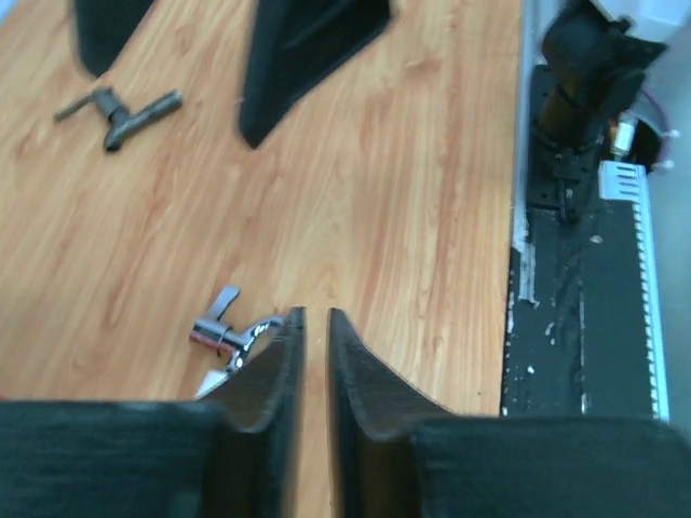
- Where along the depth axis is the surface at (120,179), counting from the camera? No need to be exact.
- The photo places the surface at (120,179) at a depth of 50 centimeters.
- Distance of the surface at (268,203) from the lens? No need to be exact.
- The surface at (268,203) lies at roughly 49 centimeters from the camera.
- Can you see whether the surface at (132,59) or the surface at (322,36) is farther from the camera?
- Between the surface at (132,59) and the surface at (322,36), the more distant from the lens is the surface at (132,59).
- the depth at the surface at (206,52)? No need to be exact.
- The surface at (206,52) has a depth from the camera of 60 centimeters.
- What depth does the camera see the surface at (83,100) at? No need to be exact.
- The photo places the surface at (83,100) at a depth of 53 centimeters.
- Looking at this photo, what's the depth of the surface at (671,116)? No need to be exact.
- The surface at (671,116) has a depth from the camera of 54 centimeters.
